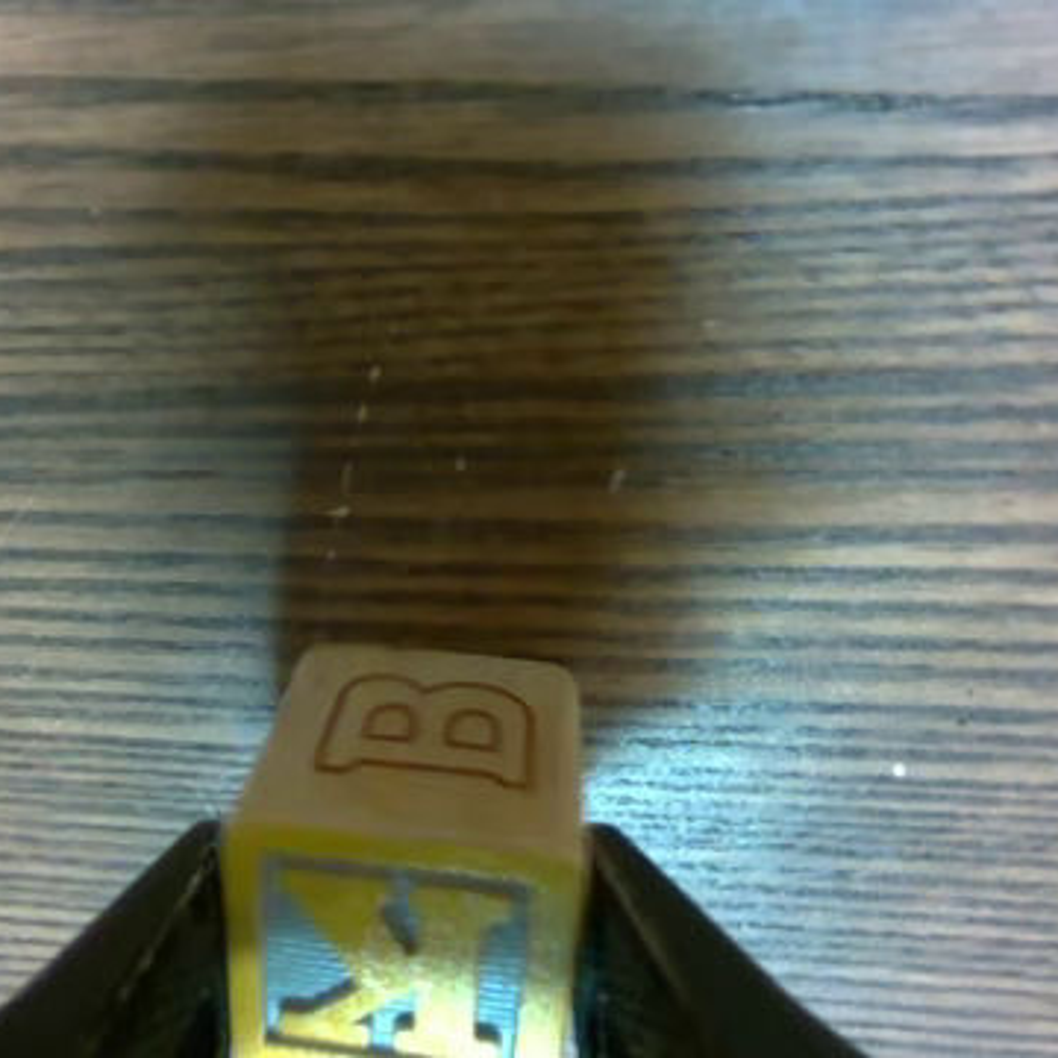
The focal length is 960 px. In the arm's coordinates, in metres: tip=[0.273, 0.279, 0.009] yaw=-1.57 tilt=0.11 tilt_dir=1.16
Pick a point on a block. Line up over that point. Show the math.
Block: pixel (404, 827)
Going straight down, the gripper lands at: (397, 875)
Gap right in the image ≈ 0.001 m
Gap up in the image ≈ 0.015 m
Image right, in the arm's axes = (cos(yaw), sin(yaw)) = (cos(-1.57), sin(-1.57)) = (0.001, -1.000)
Image up, in the arm's axes = (-sin(yaw), cos(yaw)) = (1.000, 0.001)
Move = gap right × image right + gap up × image up = 0.001 × (0.001, -1.000) + 0.015 × (1.000, 0.001) = (0.015, -0.001) m
New position = tip + move = (0.273, 0.279) + (0.015, -0.001) = (0.288, 0.278) m
Length of the move = √(0.015² + (-0.001)²) = 0.015 m
Lined up before moving (within 0.02 m)? 0.015 < 0.02, so yes
